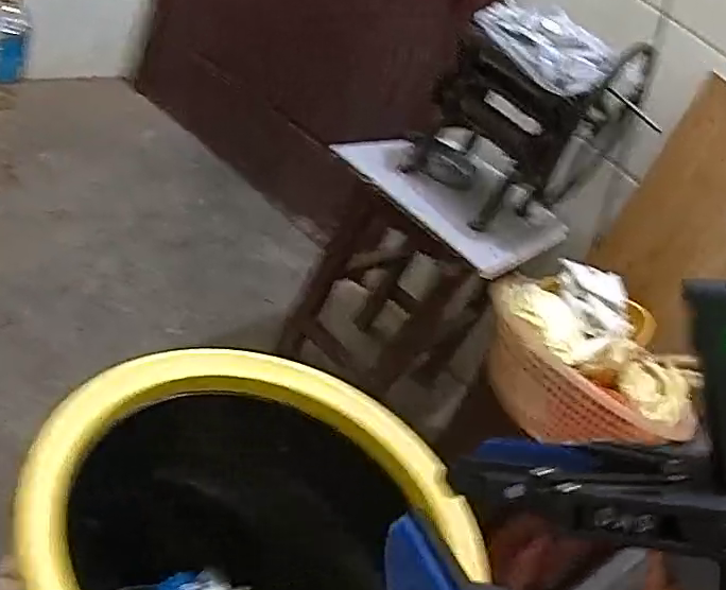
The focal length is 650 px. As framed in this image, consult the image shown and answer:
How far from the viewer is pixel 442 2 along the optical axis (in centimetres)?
131.0

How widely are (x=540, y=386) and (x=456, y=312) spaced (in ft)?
1.270

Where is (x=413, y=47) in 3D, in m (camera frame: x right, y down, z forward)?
(0.135, -0.546, 1.382)

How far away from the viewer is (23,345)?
0.957 m

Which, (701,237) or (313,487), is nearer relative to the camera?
(313,487)

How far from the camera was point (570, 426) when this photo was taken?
859 millimetres

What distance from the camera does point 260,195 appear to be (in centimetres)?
172.4

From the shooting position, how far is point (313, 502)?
0.464 m

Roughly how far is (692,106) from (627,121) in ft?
0.418

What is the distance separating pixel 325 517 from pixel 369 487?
0.163 ft

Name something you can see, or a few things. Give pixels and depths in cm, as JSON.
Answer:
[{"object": "bin", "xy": [39, 488], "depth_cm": 28.0}]

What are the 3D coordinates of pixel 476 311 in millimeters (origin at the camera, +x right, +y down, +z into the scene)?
(218, 28, 1240)

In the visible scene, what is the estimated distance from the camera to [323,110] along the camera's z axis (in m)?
1.573

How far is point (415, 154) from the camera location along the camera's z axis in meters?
1.037

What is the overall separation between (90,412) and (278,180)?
141.6cm

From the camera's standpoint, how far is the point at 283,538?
48.4cm

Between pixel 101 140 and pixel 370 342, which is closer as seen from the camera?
pixel 370 342

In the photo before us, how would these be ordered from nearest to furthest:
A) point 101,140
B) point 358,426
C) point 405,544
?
point 405,544, point 358,426, point 101,140
